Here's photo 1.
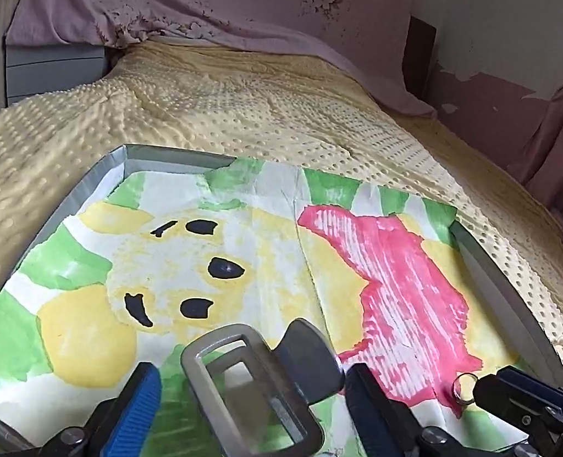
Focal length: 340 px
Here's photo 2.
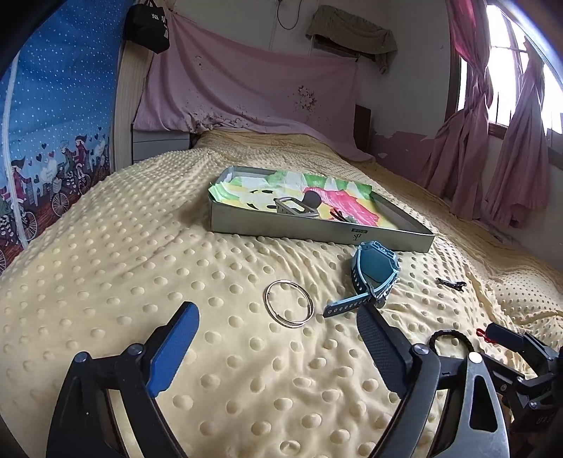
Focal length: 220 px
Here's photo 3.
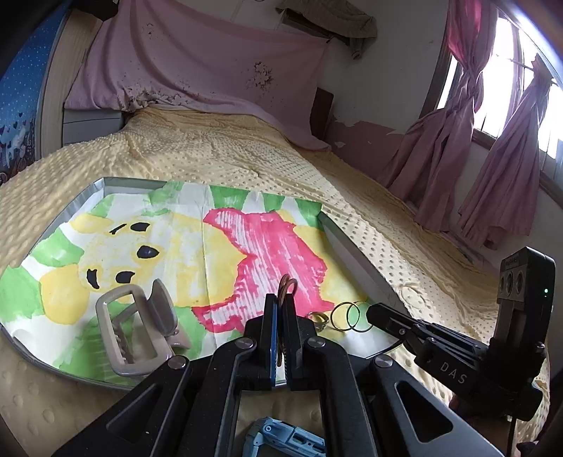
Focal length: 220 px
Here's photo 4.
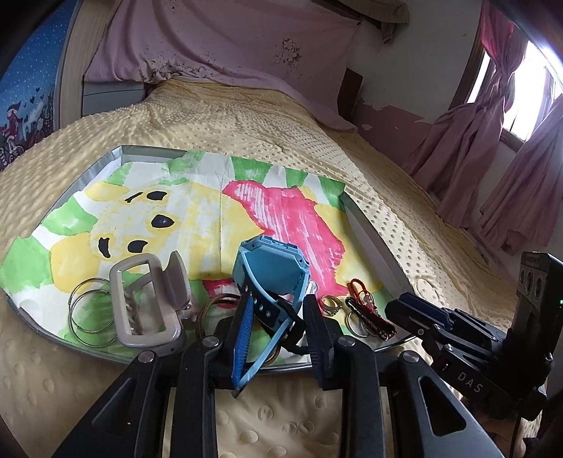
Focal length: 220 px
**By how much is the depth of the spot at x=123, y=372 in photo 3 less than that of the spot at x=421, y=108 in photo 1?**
129.5 centimetres.

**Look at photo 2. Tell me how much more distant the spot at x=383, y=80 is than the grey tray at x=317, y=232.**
Around 113.4 centimetres.

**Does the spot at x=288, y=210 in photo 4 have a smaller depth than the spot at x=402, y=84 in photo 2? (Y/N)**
Y.

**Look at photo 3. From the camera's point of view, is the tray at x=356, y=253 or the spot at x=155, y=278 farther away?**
The tray at x=356, y=253.

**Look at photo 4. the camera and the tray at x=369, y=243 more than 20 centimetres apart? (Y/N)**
Y.

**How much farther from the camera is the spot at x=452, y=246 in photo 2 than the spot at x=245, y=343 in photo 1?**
24.1 centimetres.

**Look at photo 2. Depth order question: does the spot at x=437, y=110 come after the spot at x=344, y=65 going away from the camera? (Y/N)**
N.

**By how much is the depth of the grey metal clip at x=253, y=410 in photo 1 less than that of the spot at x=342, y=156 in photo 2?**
134.8 centimetres.

